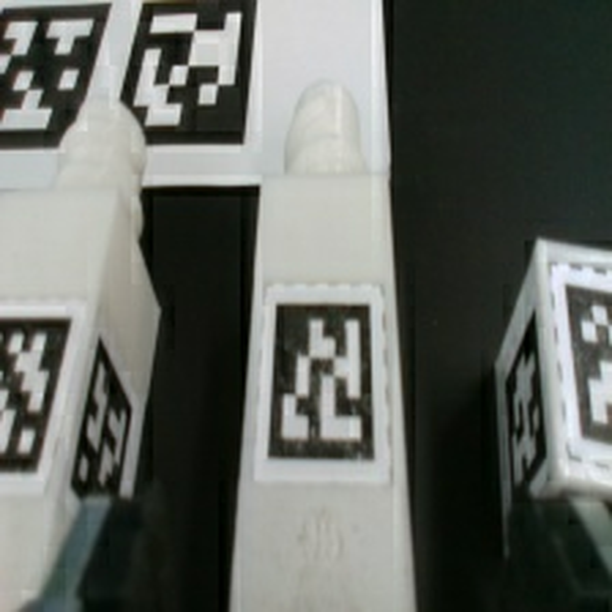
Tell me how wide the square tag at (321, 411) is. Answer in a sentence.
The span of the square tag at (321, 411) from edge to edge is 2.3 centimetres.
